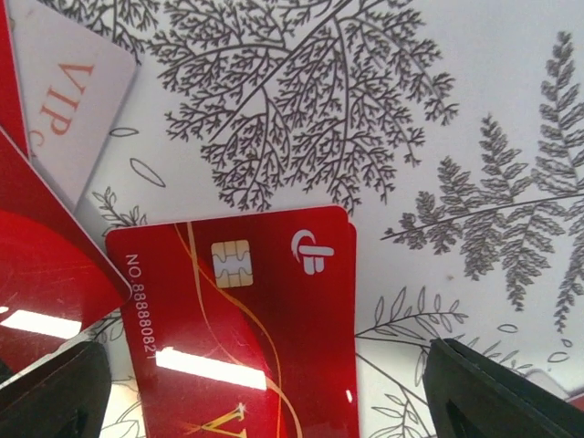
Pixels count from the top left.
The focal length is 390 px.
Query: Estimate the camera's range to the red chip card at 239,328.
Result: 9.3 cm
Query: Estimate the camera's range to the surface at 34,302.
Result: 8.5 cm
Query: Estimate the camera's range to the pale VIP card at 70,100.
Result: 7.6 cm
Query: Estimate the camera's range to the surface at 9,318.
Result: 8.5 cm
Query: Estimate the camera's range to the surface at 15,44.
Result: 7.3 cm
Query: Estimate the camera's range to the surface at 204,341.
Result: 9.3 cm
